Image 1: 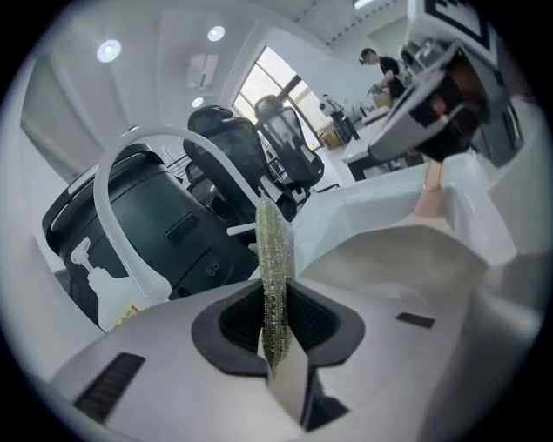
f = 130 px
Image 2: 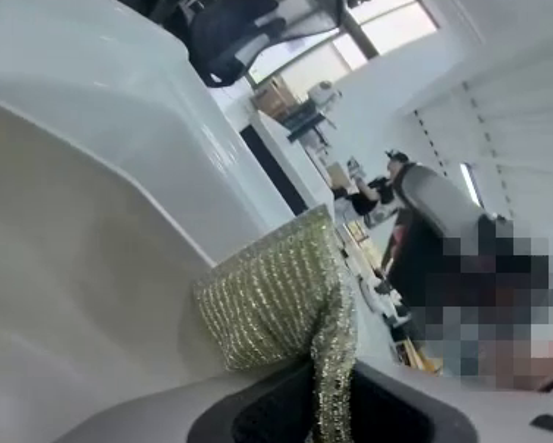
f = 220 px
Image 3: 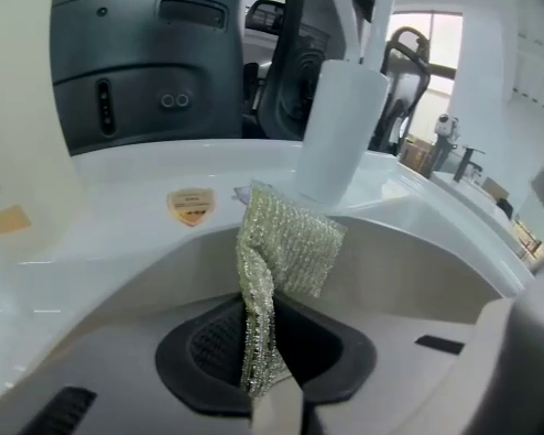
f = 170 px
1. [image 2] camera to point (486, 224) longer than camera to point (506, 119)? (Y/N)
N
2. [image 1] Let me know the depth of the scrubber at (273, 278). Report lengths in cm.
approximately 9.7 centimeters
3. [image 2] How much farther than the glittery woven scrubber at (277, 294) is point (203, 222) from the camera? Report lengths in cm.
approximately 8.3 centimeters
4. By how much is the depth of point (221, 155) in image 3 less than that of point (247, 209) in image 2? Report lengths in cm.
8.1 centimeters
